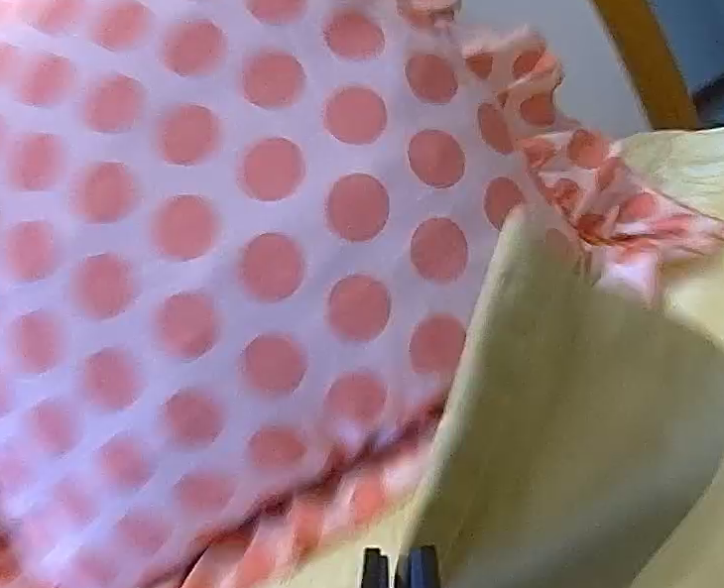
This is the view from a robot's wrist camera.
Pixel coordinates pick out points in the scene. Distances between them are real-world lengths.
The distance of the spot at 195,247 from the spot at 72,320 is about 6.7 cm.
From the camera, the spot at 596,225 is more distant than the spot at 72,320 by 7.2 cm.
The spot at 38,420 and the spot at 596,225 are 31.4 cm apart.
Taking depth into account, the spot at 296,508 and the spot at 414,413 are 7.7 cm apart.
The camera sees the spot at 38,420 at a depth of 26.7 cm.
